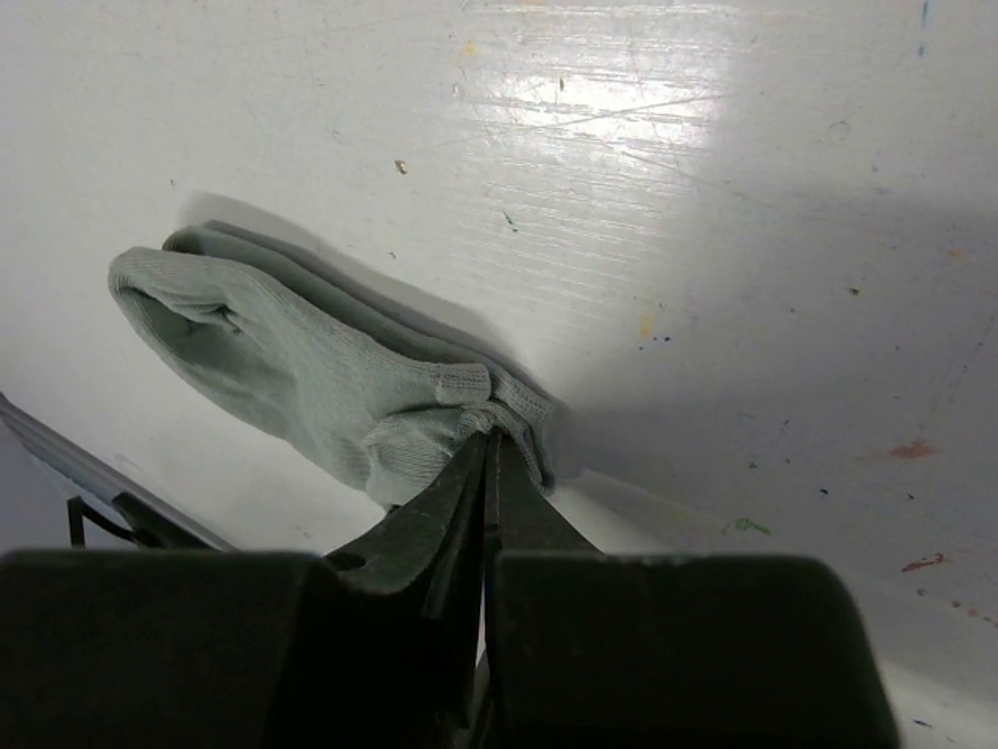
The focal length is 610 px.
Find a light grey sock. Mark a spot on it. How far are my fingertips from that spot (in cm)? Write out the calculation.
Where the fingertips would meet: pixel (489, 447), depth: about 14.9 cm
Light grey sock: pixel (376, 398), depth: about 15.6 cm
Forward = object depth - fingertip depth = 15.6 - 14.9 = 0.7 cm
Right of the fingertips: about -2.9 cm
Down from the fingertips: about -1.1 cm
Distance = sqrt(forward^2 + right^2 + down^2) = sqrt(0.7^2 + (-2.9)^2 + (-1.1)^2) = 3.2 cm
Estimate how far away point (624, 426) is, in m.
0.13
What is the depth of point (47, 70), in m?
0.17
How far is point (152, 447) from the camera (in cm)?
35.3
